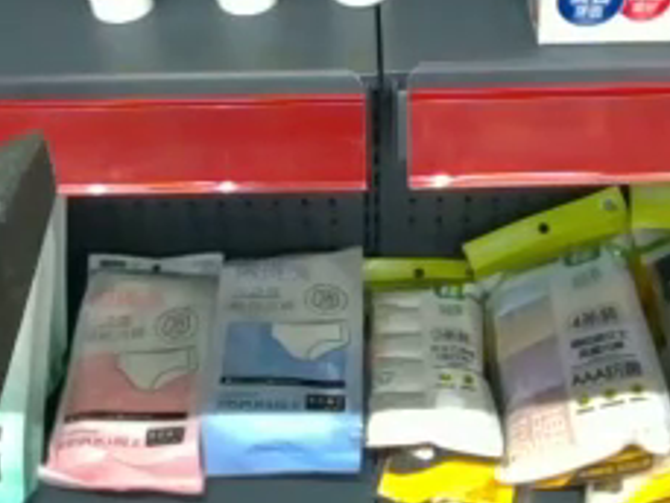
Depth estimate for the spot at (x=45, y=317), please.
I'd estimate 74.6 cm.

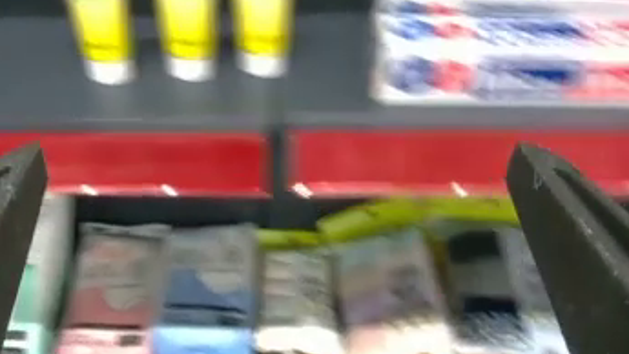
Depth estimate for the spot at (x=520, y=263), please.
I'd estimate 70.6 cm.

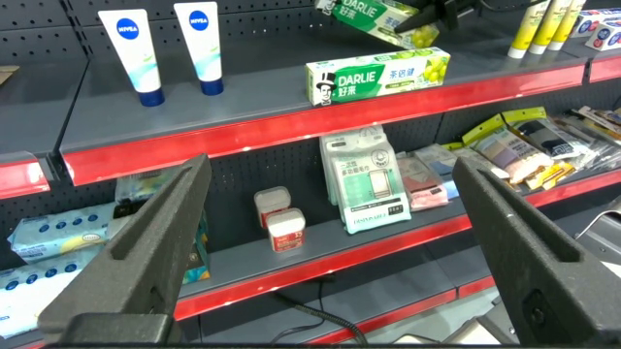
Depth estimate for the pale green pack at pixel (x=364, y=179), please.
I'd estimate 82.1 cm.

